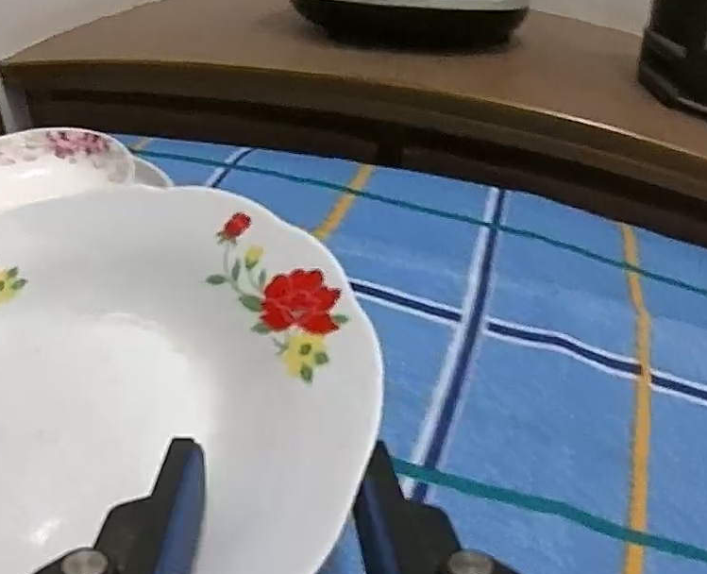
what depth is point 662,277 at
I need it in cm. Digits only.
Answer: 27.7
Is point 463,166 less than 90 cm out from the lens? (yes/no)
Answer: Yes.
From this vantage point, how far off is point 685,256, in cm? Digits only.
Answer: 29.6
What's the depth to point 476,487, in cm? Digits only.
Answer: 18.0
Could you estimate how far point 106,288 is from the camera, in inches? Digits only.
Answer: 7.0
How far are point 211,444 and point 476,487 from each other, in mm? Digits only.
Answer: 91
